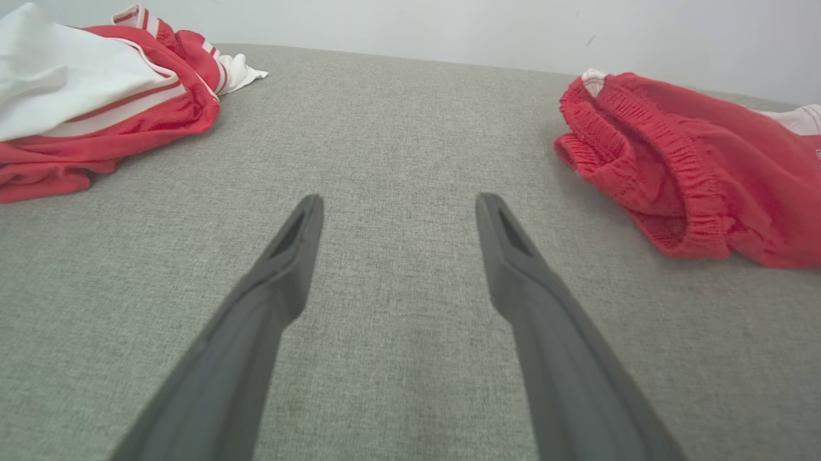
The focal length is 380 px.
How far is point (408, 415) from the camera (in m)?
0.16
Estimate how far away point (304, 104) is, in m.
0.32
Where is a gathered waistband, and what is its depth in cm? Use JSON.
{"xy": [645, 155], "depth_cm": 21.3}
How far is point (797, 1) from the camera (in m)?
0.51
